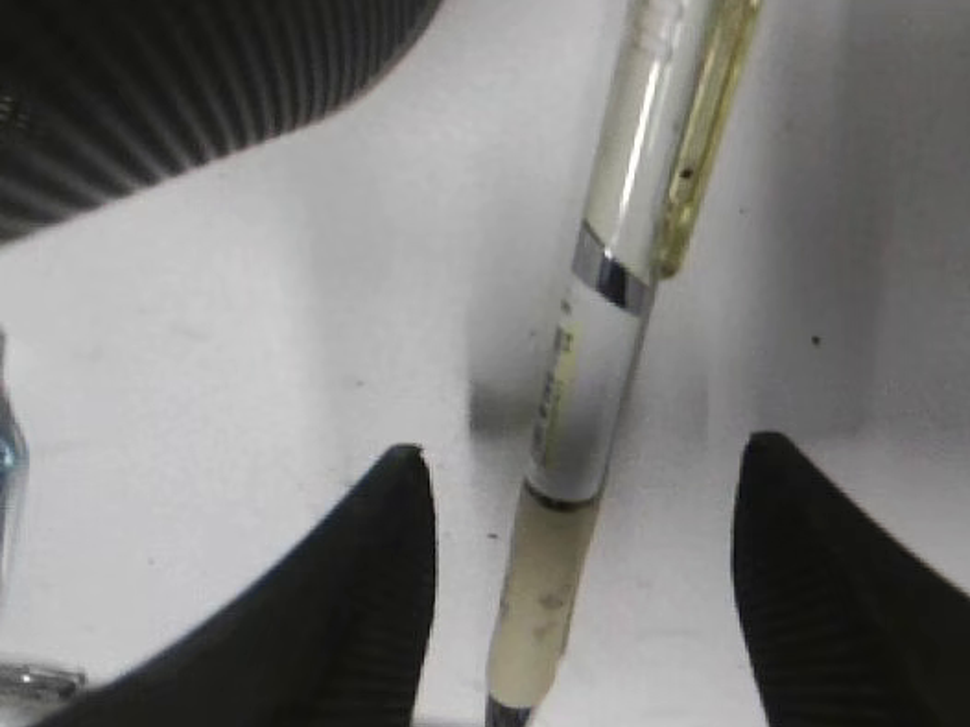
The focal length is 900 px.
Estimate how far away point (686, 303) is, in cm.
13.4
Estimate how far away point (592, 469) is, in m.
0.136
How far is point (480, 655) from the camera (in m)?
0.157
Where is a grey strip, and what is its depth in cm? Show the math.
Position in the image: (596, 266)
Endpoints: (578, 248), (645, 311)
Apparent size = sqrt((645 - 578)**2 + (311 - 248)**2) = 92 px
Physical size ~ 1.3 cm
Depth = focal length * physical size / apparent size = 900 * 1.3 / 92 = 12.7 cm
